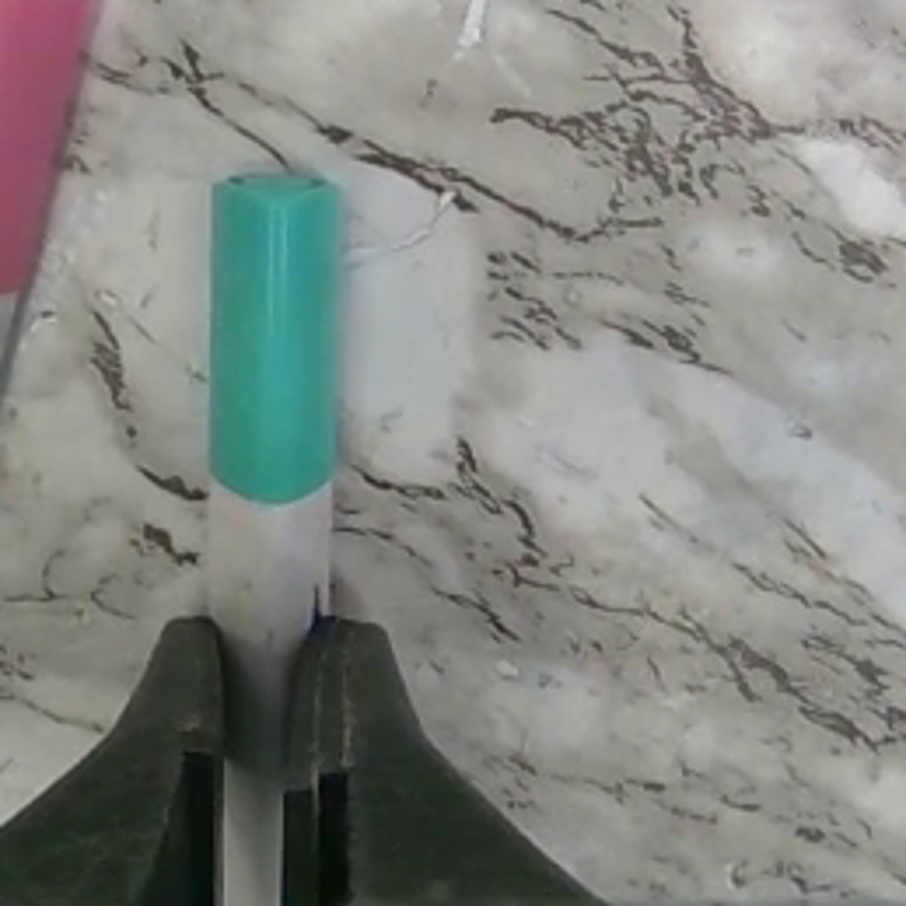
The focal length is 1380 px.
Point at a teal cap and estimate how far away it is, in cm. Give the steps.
Pixel: (278, 225)
Edge pixels: (276, 176), (276, 501)
Apparent size = 501 - 176 = 325 px
Real size ≈ 3.1 cm
Depth = focal length * real size / apparent size = 1380 * 3.1 / 325 = 13.2 cm
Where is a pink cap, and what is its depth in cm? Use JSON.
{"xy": [5, 85], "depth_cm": 12.5}
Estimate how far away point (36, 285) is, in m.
0.140
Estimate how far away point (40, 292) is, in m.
0.140
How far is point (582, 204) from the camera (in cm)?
13.5
